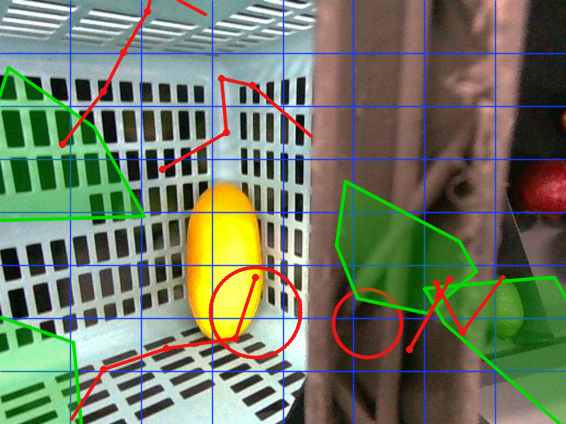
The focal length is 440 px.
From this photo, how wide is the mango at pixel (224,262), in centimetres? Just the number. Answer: 5.2
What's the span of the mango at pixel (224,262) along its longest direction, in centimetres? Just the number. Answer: 11.2
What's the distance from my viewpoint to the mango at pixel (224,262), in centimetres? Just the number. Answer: 29.3
